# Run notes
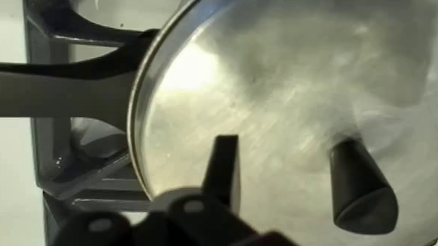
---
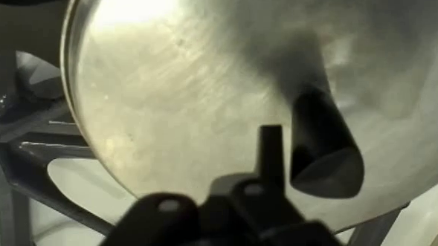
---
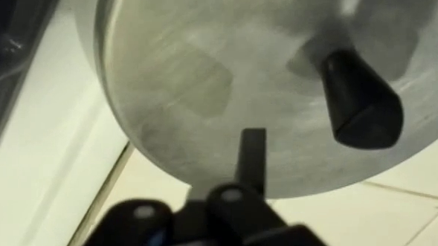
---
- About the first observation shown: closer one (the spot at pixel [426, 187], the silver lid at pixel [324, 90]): The silver lid at pixel [324, 90]
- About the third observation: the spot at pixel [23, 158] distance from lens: 0.234 m
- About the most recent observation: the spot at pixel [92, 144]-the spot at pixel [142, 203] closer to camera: The spot at pixel [142, 203]
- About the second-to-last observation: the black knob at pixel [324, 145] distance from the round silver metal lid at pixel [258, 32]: 0.040 m
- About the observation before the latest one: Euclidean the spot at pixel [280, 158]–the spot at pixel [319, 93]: 0.045 m
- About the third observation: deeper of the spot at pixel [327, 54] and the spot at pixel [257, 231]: The spot at pixel [327, 54]
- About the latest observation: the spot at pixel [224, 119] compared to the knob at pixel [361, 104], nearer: The knob at pixel [361, 104]
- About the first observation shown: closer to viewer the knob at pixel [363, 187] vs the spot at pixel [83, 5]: The knob at pixel [363, 187]
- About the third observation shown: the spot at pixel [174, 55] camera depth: 0.174 m
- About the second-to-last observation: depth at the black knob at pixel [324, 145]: 0.155 m
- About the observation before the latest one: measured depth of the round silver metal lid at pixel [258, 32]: 0.164 m
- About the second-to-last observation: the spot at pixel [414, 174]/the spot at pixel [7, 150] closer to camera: The spot at pixel [414, 174]
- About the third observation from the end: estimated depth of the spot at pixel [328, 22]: 0.175 m
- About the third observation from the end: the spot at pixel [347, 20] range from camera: 0.175 m
